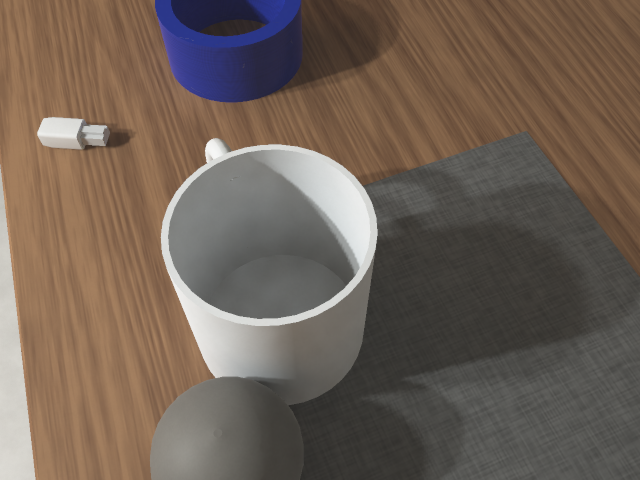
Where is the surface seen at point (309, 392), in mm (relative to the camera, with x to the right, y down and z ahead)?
(-5, 76, 317)

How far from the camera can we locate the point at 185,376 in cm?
33.5

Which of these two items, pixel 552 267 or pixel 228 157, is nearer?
pixel 228 157

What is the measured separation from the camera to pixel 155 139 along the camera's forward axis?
422 mm

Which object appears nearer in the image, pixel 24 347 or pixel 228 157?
pixel 228 157

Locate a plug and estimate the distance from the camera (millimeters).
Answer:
[71, 133], 406 millimeters

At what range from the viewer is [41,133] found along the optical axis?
0.407 m

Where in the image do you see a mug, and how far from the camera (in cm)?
[273, 265], 36.5 cm

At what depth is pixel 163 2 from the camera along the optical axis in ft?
1.385

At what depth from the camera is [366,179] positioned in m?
0.404

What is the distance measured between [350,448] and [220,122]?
0.231 meters

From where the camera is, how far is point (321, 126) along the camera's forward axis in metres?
0.428

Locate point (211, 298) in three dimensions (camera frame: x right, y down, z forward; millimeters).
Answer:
(-60, 32, 354)

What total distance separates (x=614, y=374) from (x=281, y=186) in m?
0.200

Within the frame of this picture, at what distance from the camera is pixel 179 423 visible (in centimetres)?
25.9

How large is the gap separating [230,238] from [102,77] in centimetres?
19.5

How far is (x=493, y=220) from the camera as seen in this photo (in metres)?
0.387

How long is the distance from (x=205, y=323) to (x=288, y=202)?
0.291 feet

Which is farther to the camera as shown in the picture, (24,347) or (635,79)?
(635,79)
